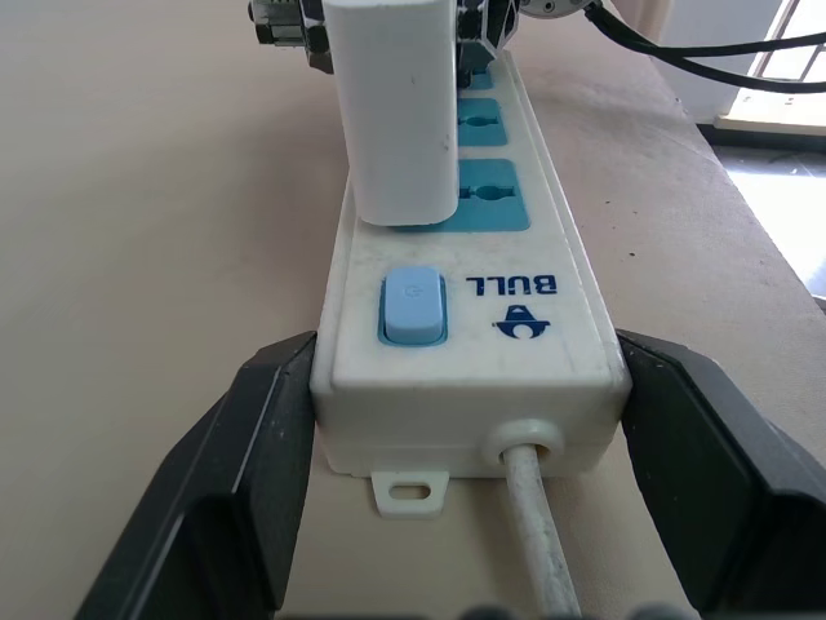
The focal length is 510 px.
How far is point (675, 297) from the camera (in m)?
0.146
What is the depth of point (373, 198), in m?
0.111
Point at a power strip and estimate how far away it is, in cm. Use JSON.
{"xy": [469, 345], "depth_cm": 9.2}
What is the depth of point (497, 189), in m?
0.128
